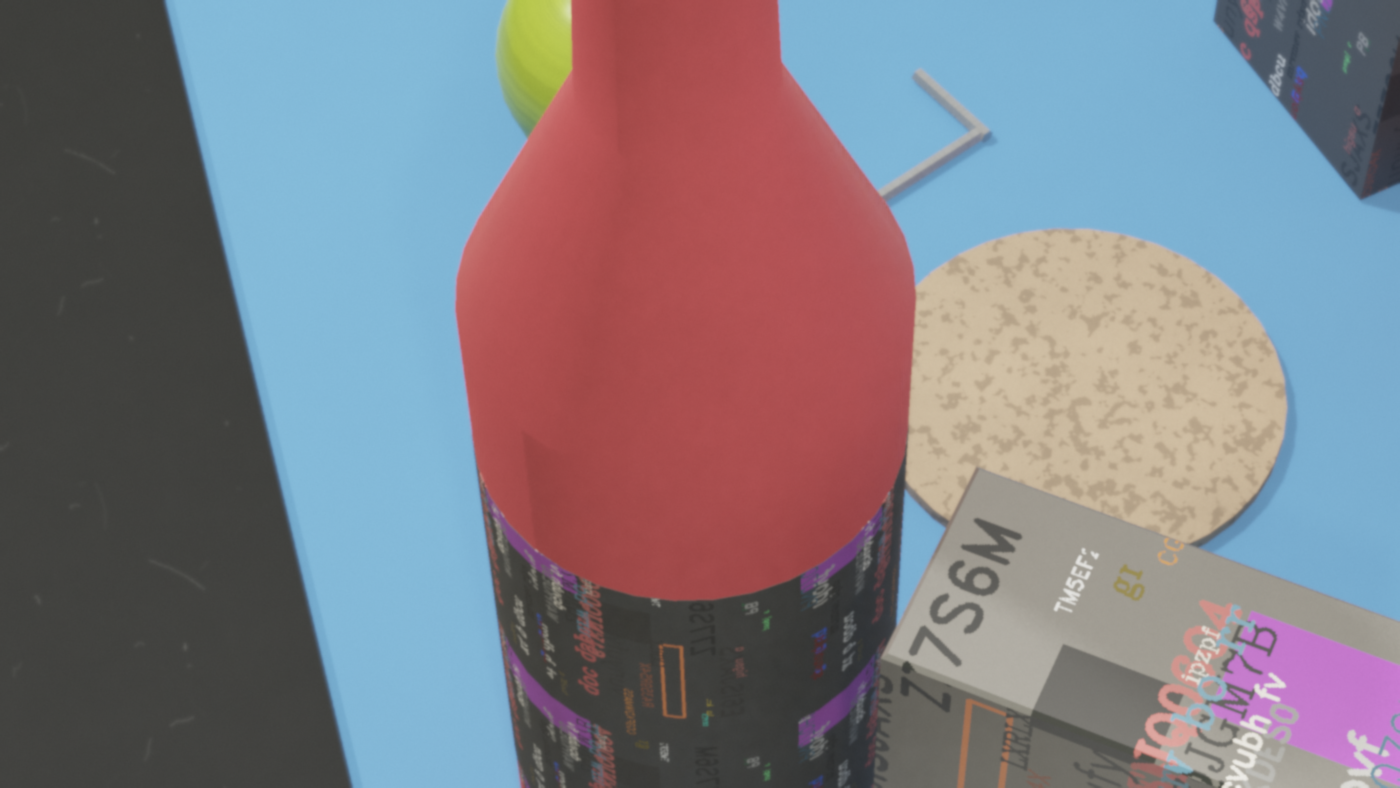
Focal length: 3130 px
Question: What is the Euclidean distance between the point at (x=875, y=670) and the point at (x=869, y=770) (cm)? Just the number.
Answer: 4

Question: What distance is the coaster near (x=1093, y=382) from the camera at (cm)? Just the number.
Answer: 73

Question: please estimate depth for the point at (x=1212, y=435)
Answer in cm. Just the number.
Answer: 72

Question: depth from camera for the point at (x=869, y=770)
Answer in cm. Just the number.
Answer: 61

